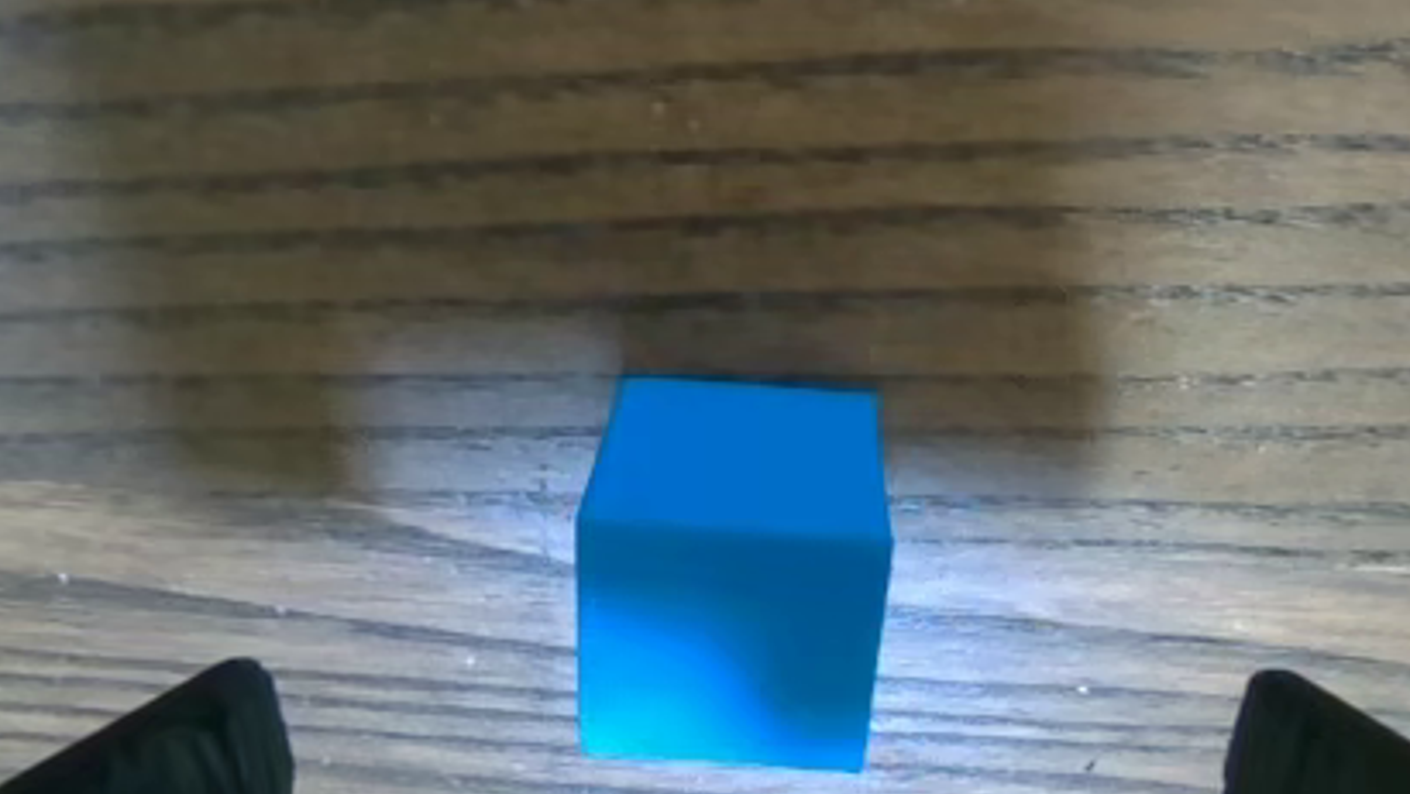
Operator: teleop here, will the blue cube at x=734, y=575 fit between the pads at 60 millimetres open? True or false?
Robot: True.
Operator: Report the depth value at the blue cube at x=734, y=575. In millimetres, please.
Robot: I'd say 93 millimetres.
